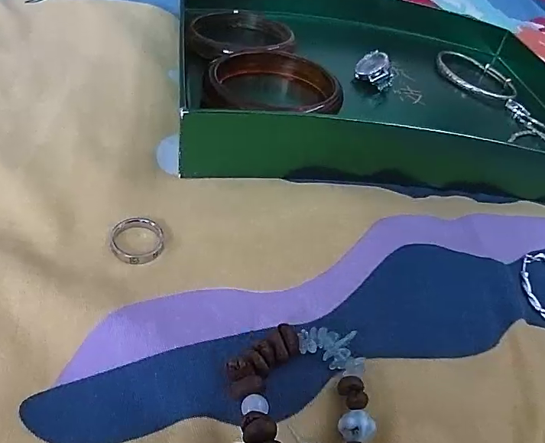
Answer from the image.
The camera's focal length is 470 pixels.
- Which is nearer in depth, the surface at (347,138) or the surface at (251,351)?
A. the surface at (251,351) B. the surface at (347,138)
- A
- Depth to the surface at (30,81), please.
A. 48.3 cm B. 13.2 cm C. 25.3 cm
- C
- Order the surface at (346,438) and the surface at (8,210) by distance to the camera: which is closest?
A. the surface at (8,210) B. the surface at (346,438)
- B
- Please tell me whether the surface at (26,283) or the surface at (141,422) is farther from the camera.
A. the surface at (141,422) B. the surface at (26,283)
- B
